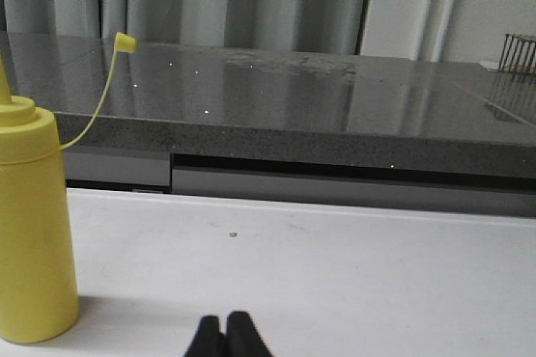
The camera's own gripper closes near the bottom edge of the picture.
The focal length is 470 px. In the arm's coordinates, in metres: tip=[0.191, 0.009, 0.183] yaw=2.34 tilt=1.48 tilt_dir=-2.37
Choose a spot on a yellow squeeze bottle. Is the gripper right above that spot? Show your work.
Yellow squeeze bottle: pixel (7, 139)
Going straight down, the gripper lands: below the picture
Error right in the picture ≈ -0.132 m
Error up in the picture ≈ 0.182 m
Picture right, in the arm's axes = (cos(yaw), sin(yaw)) = (cos(2.34), sin(2.34)) = (-0.696, 0.718)
Picture up, in the arm's axes = (-sin(yaw), cos(yaw)) = (-0.718, -0.696)
Move = error right × picture right + error up × picture up = -0.132 × (-0.696, 0.718) + 0.182 × (-0.718, -0.696) = (-0.039, -0.221) m
New position = tip + move = (0.191, 0.009) + (-0.039, -0.221) = (0.152, -0.212) m
Distance to move = √((-0.039)² + (-0.221)²) = 0.224 m
Lined up (within 0.02 m)? 0.224 ≥ 0.02, so no
